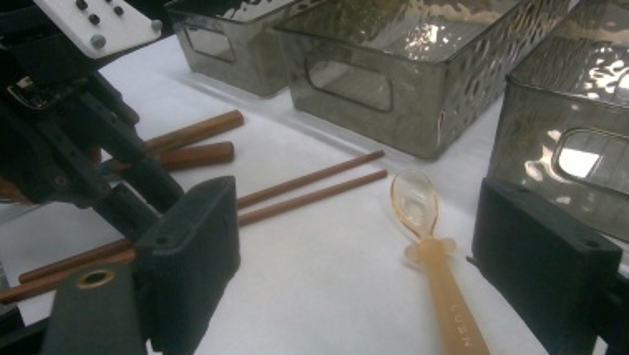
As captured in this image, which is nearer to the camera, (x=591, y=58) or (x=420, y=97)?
(x=420, y=97)

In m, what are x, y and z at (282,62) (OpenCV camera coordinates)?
(-0.031, -0.113, 0.352)

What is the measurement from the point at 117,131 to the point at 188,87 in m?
0.20

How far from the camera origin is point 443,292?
17.2cm

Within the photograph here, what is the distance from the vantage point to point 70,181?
18.8 centimetres

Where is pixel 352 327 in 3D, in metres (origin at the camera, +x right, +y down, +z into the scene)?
(0.019, 0.075, 0.179)

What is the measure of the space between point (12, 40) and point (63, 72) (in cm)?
2.1

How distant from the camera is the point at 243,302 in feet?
0.65

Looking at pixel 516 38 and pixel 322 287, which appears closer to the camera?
pixel 322 287

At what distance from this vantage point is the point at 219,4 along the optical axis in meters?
0.44

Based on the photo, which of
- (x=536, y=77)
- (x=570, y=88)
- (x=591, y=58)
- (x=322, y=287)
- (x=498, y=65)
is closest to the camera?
(x=322, y=287)

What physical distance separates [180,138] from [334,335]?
0.711 feet

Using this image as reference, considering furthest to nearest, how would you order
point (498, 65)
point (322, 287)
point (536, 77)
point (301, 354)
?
1. point (498, 65)
2. point (536, 77)
3. point (322, 287)
4. point (301, 354)

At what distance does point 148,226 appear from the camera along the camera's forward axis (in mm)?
217

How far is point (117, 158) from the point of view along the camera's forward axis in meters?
0.23

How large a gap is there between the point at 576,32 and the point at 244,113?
0.28 metres

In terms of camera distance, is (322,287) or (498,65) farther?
(498,65)

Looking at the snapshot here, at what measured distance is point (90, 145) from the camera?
0.23 meters

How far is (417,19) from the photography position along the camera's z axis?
44.6 cm

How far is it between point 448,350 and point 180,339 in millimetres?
126

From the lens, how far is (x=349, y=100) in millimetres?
275

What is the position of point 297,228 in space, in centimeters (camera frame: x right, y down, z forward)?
(-1.1, 3.2, 23.2)
